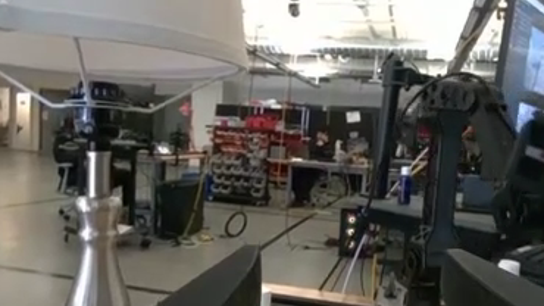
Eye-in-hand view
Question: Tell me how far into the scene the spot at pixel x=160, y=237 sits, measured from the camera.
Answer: 454.8 centimetres

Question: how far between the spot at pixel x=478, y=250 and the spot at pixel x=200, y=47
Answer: 92.0 centimetres

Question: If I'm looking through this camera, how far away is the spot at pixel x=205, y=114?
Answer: 556.4 centimetres

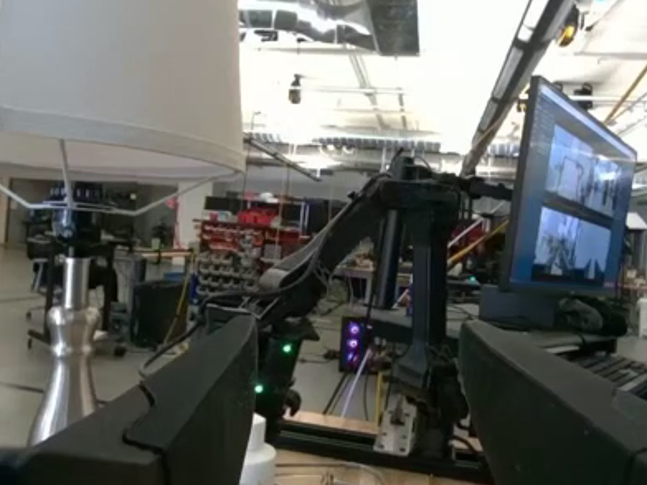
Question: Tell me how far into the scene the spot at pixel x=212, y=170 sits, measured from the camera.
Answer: 46.7 centimetres

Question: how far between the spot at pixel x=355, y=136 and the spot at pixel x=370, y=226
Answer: 501.3 centimetres

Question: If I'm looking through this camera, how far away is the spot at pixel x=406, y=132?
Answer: 563.5 centimetres

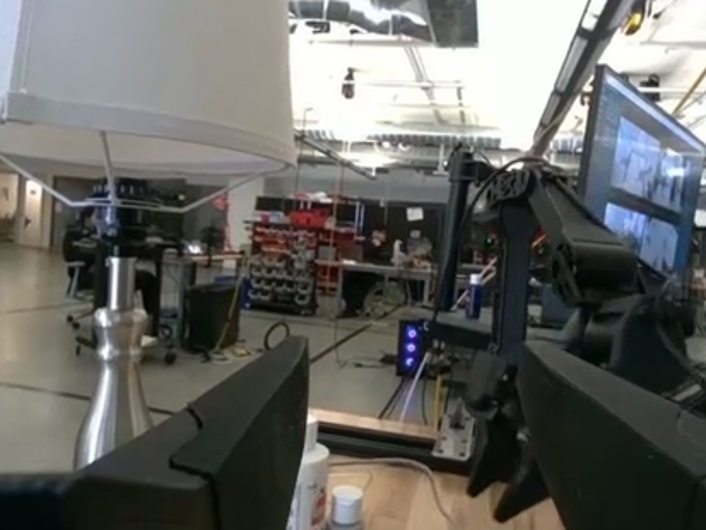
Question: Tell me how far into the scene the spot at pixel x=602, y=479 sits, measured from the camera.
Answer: 7.6 centimetres

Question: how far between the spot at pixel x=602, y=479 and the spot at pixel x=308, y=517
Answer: 43.9 centimetres

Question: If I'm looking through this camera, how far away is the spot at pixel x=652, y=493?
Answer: 6.5 centimetres

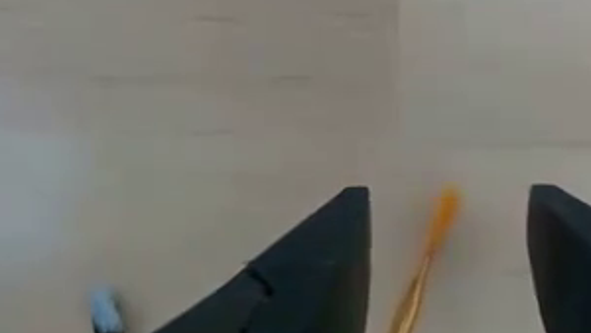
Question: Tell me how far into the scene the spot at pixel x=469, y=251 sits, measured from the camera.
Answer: 12.5 centimetres

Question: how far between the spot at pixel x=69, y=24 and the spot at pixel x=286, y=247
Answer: 6.7 centimetres

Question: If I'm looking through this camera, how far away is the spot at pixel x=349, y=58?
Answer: 12.0 centimetres

